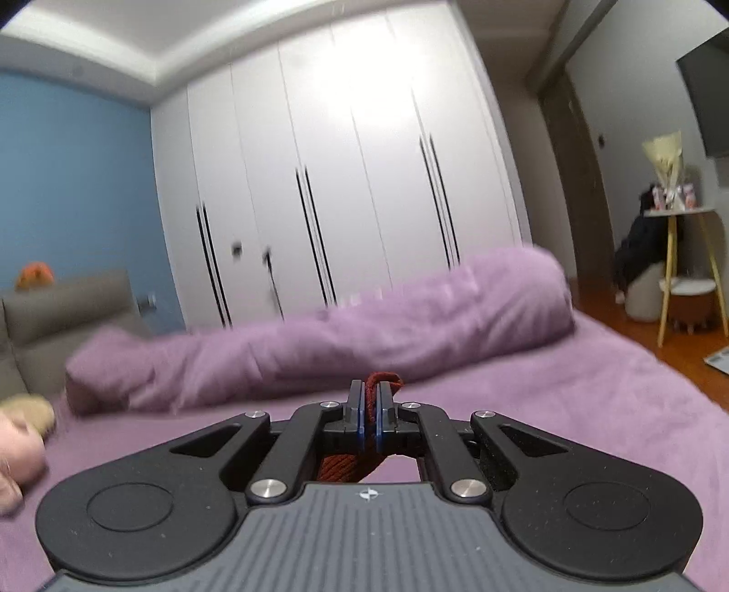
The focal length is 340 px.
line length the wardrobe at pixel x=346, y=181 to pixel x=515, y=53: 2.4 m
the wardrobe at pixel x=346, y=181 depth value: 2.0 m
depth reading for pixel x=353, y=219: 2.0 m
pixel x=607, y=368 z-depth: 0.5 m
